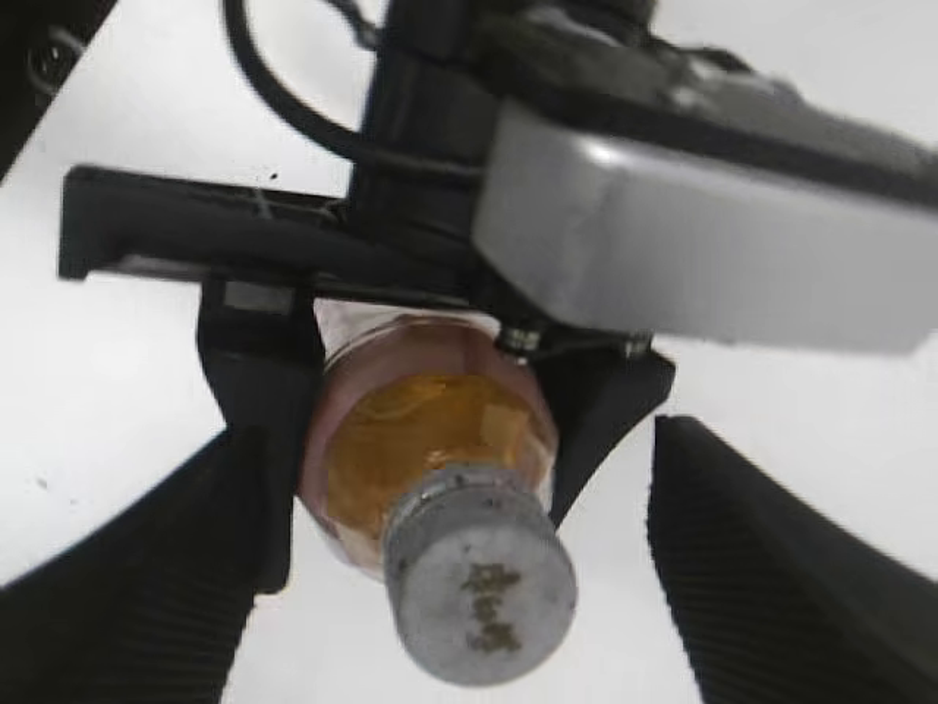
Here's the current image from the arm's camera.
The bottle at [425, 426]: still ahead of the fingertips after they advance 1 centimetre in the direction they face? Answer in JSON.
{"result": true}
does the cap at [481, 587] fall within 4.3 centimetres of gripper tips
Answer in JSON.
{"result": true}
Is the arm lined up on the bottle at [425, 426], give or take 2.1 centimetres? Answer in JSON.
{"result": true}
